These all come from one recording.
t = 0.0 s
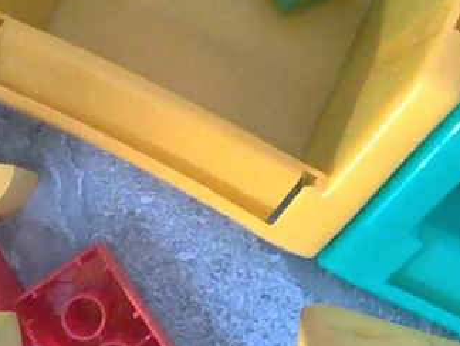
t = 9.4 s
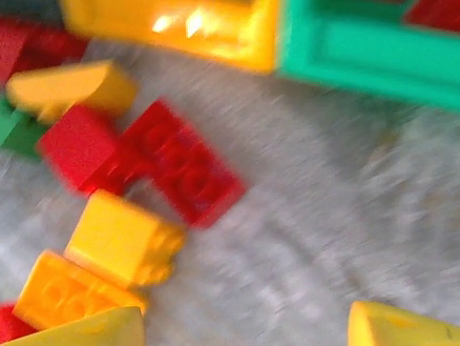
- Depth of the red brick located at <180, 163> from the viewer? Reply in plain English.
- The range from the camera to the red brick located at <180, 163> is 20 cm.
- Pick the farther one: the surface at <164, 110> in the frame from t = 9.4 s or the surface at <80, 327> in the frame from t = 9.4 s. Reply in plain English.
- Of the surface at <164, 110> in the frame from t = 9.4 s and the surface at <80, 327> in the frame from t = 9.4 s, the one sitting further away is the surface at <164, 110> in the frame from t = 9.4 s.
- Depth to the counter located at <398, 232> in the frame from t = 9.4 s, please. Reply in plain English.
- Relative to the camera, the counter located at <398, 232> in the frame from t = 9.4 s sits at a depth of 19 cm.
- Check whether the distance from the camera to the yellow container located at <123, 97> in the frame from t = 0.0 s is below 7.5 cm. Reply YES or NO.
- NO.
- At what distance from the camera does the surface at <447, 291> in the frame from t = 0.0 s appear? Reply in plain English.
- The range from the camera to the surface at <447, 291> in the frame from t = 0.0 s is 16 cm.
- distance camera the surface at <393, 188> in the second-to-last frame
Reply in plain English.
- The z-distance from the camera to the surface at <393, 188> in the second-to-last frame is 14 cm.
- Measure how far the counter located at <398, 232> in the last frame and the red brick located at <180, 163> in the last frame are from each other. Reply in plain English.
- A string stretched from the counter located at <398, 232> in the last frame to the red brick located at <180, 163> in the last frame would measure 11 cm.
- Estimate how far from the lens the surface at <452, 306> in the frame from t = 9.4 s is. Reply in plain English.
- The range from the camera to the surface at <452, 306> in the frame from t = 9.4 s is 17 cm.
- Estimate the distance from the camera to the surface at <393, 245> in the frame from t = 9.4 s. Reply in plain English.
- The range from the camera to the surface at <393, 245> in the frame from t = 9.4 s is 19 cm.
